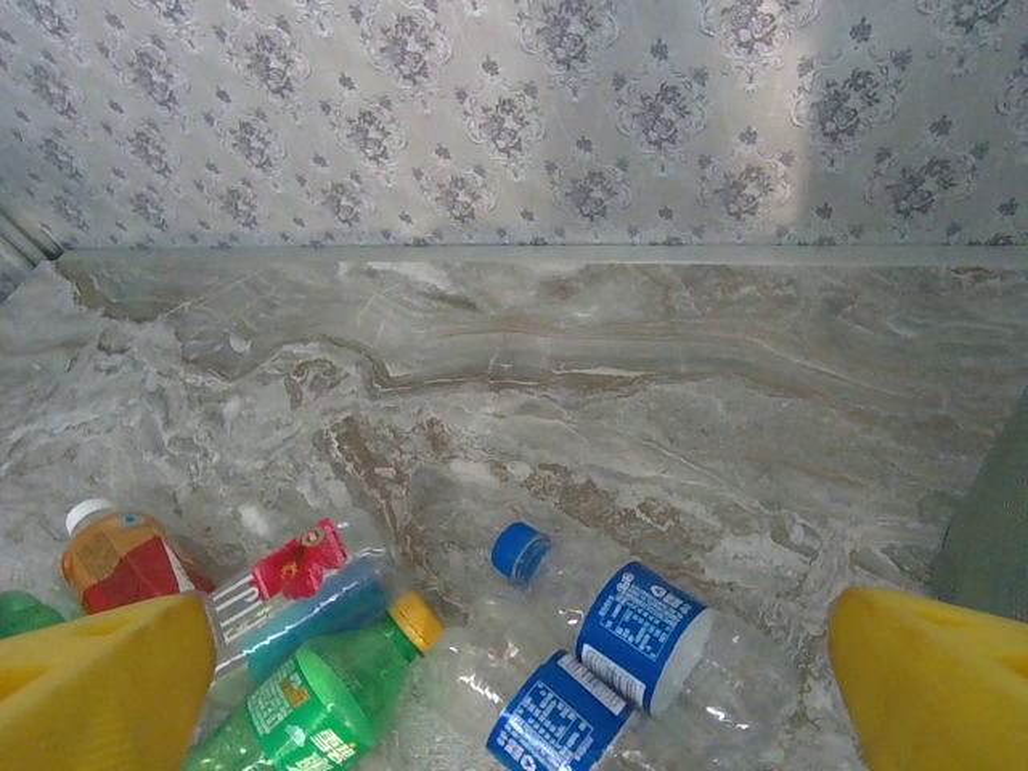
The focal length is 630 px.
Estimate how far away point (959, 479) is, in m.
0.342
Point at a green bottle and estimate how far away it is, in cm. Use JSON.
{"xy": [318, 713], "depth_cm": 28.5}
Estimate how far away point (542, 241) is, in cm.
55.2
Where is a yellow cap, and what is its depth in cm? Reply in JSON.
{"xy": [412, 614], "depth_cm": 31.8}
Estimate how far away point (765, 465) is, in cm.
37.1
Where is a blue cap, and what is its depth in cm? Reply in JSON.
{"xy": [522, 546], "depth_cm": 33.4}
